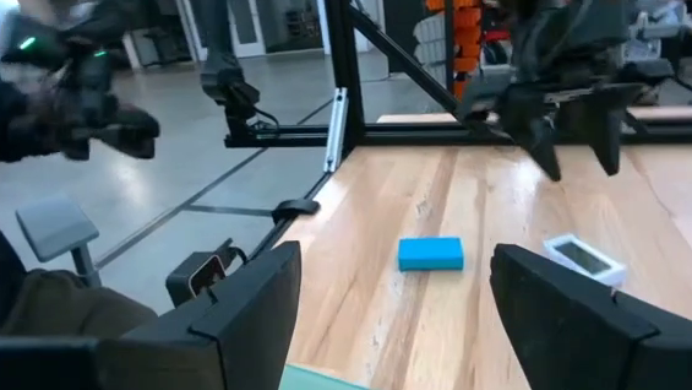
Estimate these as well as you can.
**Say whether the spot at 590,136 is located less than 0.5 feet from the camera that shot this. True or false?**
False.

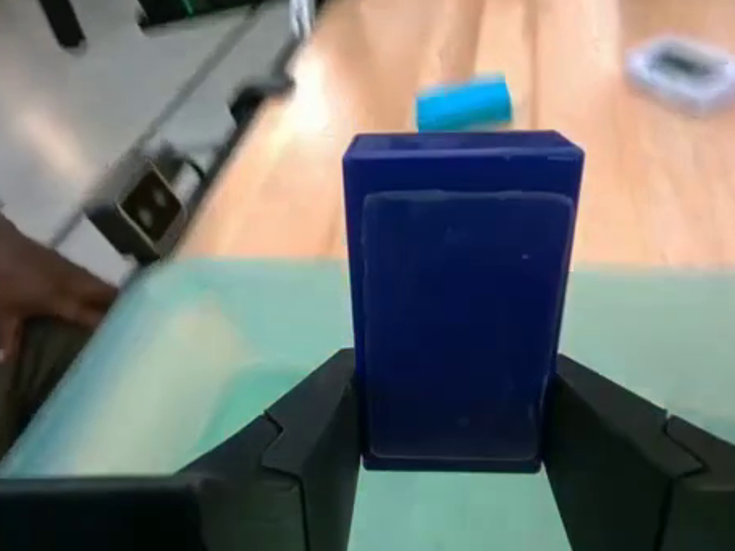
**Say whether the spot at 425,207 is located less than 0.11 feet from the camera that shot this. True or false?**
False.

